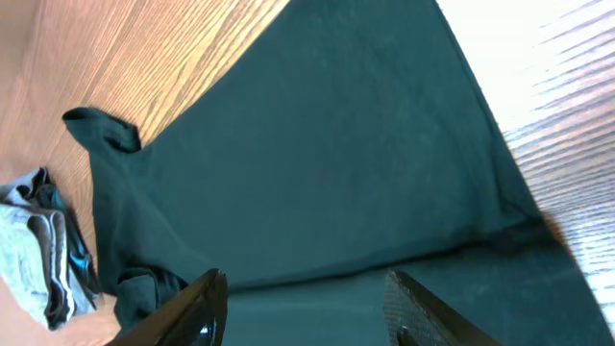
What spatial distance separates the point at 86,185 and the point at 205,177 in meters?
0.324

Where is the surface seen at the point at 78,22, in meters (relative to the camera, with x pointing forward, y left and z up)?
(0.421, 0.309, 0.204)

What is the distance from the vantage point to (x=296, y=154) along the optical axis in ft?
0.893

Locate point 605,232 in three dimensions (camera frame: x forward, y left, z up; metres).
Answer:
(0.170, -0.166, -0.033)

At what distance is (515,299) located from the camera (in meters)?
0.203

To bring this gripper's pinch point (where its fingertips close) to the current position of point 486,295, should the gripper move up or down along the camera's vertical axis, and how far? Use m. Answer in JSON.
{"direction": "down", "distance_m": 0.050}

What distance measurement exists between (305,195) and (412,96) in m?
0.123

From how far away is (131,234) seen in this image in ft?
1.578

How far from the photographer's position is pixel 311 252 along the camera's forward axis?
28.9 centimetres

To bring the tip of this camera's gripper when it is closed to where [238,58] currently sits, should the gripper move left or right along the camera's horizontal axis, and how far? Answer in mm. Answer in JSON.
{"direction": "left", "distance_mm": 60}

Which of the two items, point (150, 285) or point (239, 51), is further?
point (150, 285)

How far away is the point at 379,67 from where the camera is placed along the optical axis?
0.216m

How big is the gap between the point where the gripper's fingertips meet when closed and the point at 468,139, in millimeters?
155

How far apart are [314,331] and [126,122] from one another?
35.1 centimetres

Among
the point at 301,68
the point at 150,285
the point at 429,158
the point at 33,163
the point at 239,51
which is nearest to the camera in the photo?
the point at 429,158

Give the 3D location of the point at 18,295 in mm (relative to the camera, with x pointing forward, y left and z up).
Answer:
(596, 551, -238)

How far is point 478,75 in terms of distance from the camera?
18.5 cm

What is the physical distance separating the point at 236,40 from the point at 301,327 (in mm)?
288

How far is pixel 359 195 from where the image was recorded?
24.8cm

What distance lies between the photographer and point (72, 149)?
0.529 metres

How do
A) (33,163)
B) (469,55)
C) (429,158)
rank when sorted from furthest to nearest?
(33,163) → (429,158) → (469,55)

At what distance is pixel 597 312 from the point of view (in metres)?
0.181

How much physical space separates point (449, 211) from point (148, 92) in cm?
34.7

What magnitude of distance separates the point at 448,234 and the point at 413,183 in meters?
0.042

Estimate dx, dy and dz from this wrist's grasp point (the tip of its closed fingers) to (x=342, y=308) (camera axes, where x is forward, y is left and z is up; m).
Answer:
(0.191, -0.035, -0.091)

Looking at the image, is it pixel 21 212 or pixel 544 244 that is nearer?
pixel 544 244

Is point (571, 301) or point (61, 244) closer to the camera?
point (571, 301)
